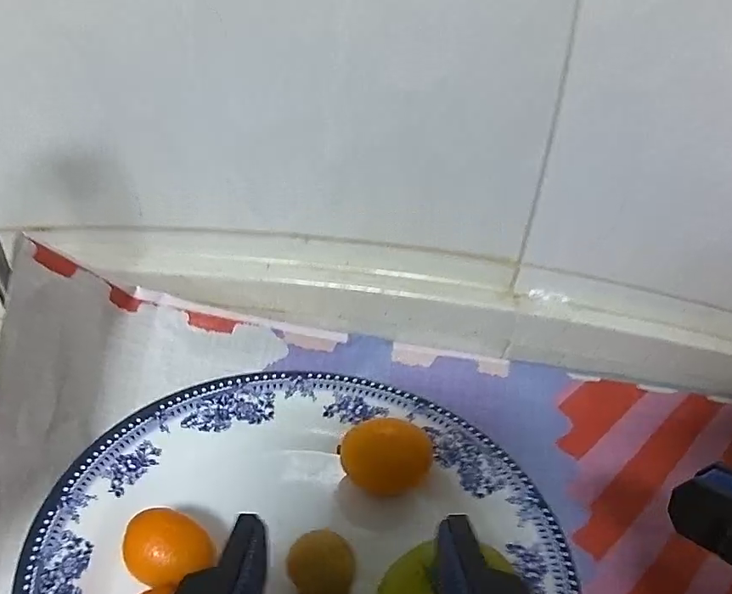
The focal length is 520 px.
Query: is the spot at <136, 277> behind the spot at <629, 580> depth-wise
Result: Yes.
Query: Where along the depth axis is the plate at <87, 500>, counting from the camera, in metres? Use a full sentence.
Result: The z-distance from the camera to the plate at <87, 500> is 0.181 m.
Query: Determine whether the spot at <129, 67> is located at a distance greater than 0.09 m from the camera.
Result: Yes.
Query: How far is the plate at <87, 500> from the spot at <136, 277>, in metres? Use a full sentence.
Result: Between the plate at <87, 500> and the spot at <136, 277>, the distance is 0.127 m.
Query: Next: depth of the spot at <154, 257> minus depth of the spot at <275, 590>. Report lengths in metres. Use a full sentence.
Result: The distance from the camera to the spot at <154, 257> minus the distance to the spot at <275, 590> comes out to 0.102 m.
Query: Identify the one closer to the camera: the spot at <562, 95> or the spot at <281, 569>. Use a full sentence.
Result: The nearer to the camera, of the spot at <562, 95> and the spot at <281, 569>, is the spot at <281, 569>.
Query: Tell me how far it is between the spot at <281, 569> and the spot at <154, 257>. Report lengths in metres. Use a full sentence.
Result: From the spot at <281, 569> to the spot at <154, 257> it is 0.178 m.
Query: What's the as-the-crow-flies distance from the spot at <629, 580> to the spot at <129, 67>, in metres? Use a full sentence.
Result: Going straight from the spot at <629, 580> to the spot at <129, 67> covers 0.323 m.
